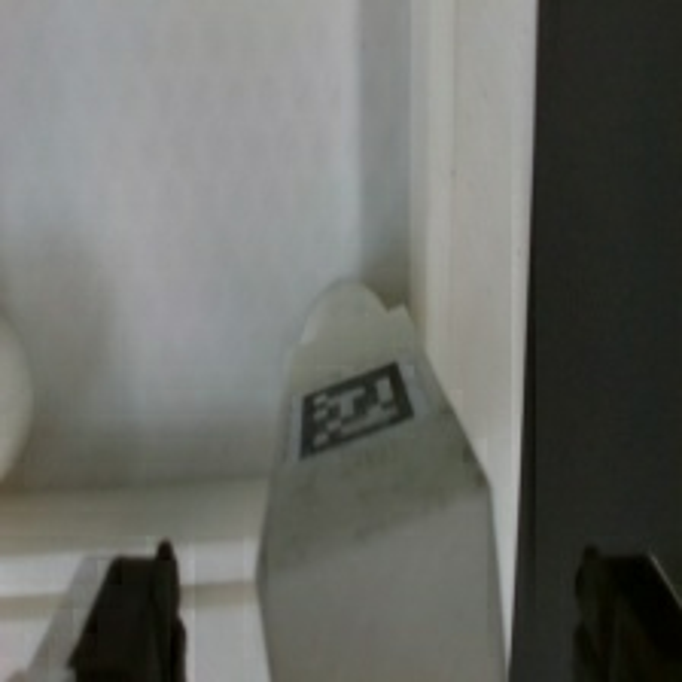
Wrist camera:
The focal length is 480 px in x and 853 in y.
- I'd like the distance from the camera to the leg located at (382,519). Answer in a sentence.
- In camera coordinates, the leg located at (382,519) has a depth of 6.5 cm.
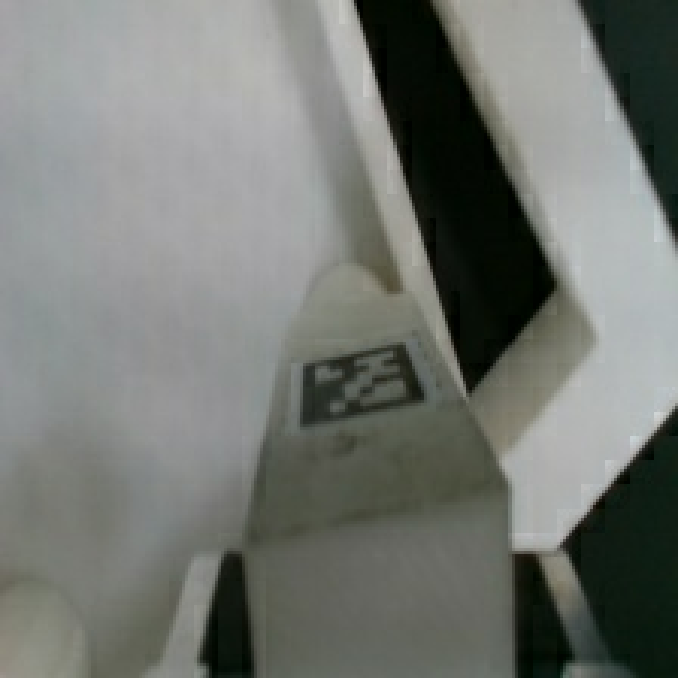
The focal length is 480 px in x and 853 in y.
- I'd like the distance from the camera to the spot at pixel (158,186). Answer in a sentence.
- In camera coordinates, the spot at pixel (158,186) has a depth of 13.5 cm.
